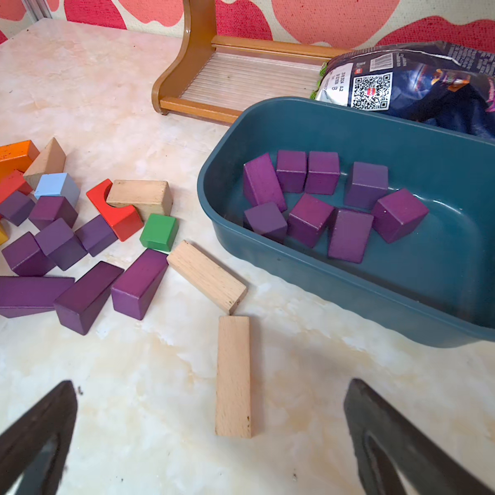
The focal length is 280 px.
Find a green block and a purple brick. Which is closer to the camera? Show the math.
Green block: pixel (160, 229), depth ≈ 27.5 cm
Purple brick: pixel (135, 286), depth ≈ 23.9 cm
Depths: 23.9 < 27.5
Closer: purple brick
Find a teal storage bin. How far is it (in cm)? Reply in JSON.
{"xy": [476, 279], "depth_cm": 22.5}
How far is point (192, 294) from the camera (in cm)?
25.2
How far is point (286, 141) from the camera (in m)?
0.304
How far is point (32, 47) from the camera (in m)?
0.567
